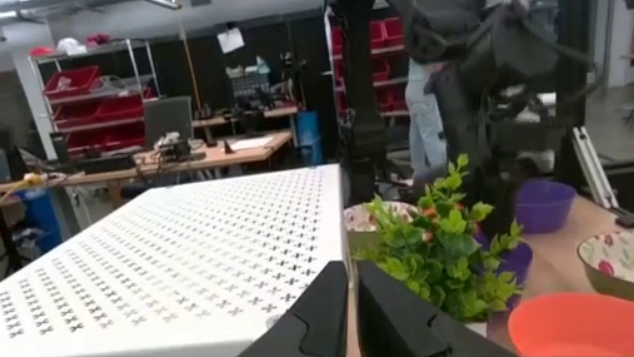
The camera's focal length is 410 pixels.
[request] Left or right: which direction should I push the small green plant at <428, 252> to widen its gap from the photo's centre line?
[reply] Right.
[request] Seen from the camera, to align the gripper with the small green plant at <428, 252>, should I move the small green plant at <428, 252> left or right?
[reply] Left.
